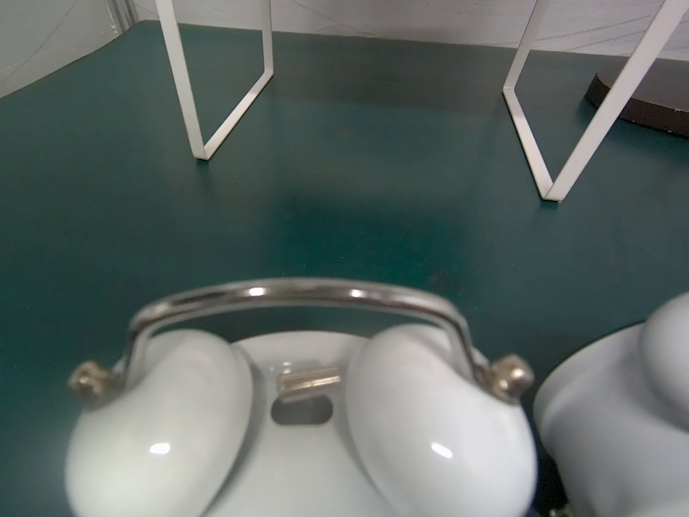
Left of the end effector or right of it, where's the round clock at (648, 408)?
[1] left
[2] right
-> [2]
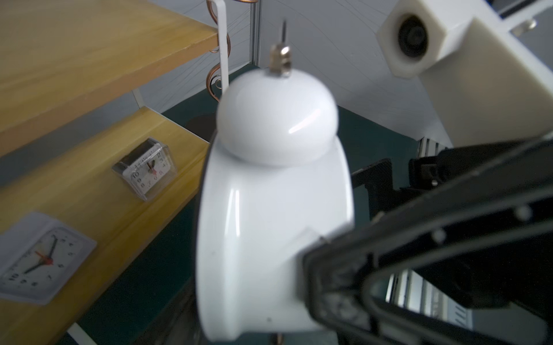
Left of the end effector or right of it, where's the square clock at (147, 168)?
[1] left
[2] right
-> [1]
